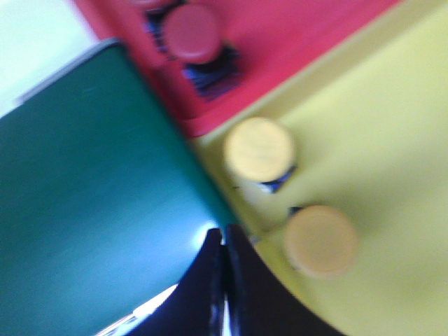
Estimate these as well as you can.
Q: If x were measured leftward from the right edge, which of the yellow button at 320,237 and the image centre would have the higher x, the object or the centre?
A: the centre
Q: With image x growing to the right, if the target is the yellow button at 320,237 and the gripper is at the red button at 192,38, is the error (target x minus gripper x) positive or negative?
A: positive
